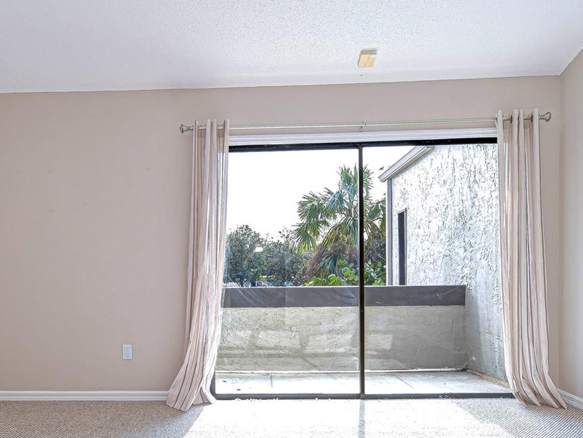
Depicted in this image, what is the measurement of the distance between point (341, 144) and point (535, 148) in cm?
138

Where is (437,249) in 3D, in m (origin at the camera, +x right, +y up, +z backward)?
(1.11, -0.25, -4.10)

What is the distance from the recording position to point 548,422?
3.39 metres

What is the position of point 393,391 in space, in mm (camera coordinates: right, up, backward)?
(777, -1344, -3952)

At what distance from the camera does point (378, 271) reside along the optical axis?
4001 millimetres

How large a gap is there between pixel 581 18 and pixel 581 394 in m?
2.52

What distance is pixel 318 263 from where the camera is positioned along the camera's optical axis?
399 cm

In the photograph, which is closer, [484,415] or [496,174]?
[484,415]

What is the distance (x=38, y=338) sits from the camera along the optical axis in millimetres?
3700

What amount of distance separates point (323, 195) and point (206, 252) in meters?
1.03

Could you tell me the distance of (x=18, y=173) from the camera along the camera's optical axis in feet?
12.4

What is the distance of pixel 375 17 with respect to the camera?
3.40 meters

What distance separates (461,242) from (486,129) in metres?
0.87

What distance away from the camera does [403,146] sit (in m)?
4.12

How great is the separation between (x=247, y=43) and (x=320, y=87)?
28.6 inches

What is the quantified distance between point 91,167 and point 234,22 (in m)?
1.53

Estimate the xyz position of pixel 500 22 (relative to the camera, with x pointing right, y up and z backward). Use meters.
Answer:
(1.31, 1.24, -3.53)

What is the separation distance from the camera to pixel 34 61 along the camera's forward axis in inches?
140

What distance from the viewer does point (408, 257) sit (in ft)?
13.3
